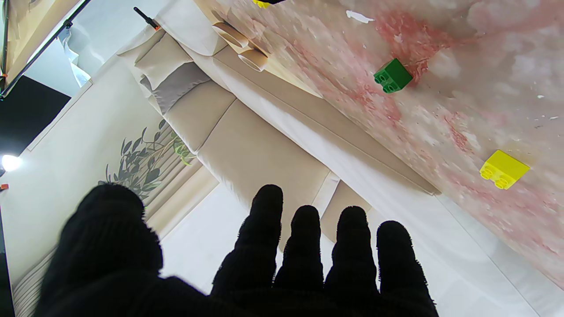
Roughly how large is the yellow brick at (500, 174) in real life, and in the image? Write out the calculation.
Physical size ≈ 3.5 cm
Endpoints: (494, 184), (513, 157)
Apparent size = √((513 - 494)² + (184 - 157)²) = 33 px
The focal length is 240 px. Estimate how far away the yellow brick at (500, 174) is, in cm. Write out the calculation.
Distance = focal length × physical size / apparent size = 240 × 3.5 / 33 = 25.5 cm
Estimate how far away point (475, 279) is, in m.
0.426
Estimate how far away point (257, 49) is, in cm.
78.1
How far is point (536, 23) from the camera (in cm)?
13.7
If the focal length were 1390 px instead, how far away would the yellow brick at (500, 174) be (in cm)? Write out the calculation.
Distance = focal length × physical size / apparent size = 1390 × 3.5 / 33 = 147.4 cm
